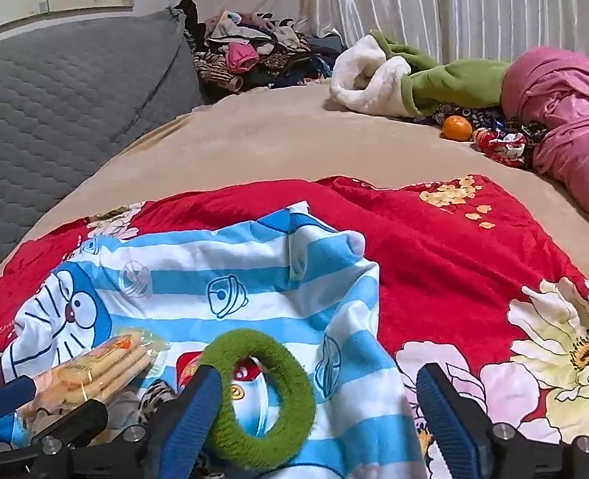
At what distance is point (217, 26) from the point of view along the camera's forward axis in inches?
58.65

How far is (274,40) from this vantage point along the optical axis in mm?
1515

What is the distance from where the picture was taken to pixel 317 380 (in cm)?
17.4

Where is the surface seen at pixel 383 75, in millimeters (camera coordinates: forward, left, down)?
(714, -216, -435)

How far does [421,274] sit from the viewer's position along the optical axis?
0.737ft

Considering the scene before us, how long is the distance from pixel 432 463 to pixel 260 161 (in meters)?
0.492

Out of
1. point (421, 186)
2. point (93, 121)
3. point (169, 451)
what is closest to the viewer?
point (169, 451)

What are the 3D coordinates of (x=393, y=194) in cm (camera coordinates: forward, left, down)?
(30.5, -9.9, -4.7)

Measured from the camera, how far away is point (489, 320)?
19.0 centimetres

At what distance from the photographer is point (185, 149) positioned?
0.683 metres

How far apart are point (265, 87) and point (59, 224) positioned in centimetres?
129.9

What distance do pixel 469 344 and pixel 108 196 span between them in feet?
2.038

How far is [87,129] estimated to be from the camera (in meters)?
0.784

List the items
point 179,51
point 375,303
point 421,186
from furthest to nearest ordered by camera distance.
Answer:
1. point 179,51
2. point 421,186
3. point 375,303

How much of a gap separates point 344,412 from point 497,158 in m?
0.514

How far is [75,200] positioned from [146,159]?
0.202m

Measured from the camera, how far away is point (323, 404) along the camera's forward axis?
0.534 ft

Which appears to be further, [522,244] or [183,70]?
[183,70]

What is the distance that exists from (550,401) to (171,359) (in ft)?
0.882

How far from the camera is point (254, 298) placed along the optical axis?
0.782 feet

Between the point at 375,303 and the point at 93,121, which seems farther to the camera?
the point at 93,121

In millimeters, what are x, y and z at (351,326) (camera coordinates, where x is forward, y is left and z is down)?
(153, -29, 44)
